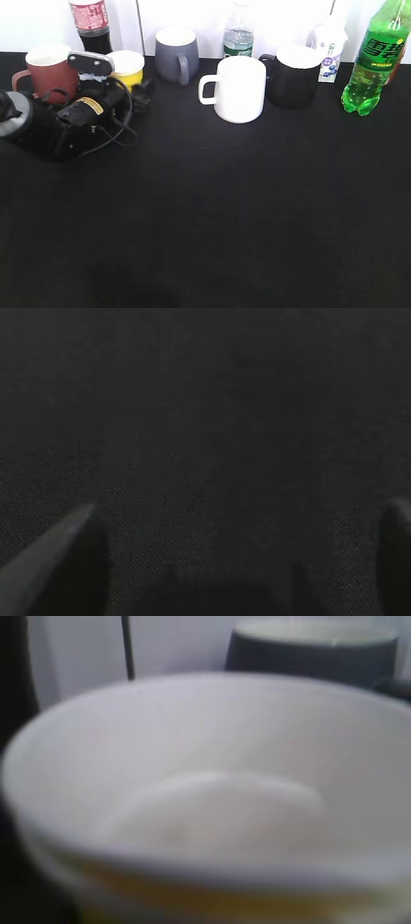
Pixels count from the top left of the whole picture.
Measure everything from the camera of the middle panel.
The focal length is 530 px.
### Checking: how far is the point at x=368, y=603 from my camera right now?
22.0 cm.

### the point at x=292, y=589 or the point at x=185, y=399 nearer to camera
The point at x=292, y=589.

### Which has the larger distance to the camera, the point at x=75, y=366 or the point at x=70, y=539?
The point at x=75, y=366.

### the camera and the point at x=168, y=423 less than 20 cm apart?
No.

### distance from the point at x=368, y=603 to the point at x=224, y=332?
18.7 cm.

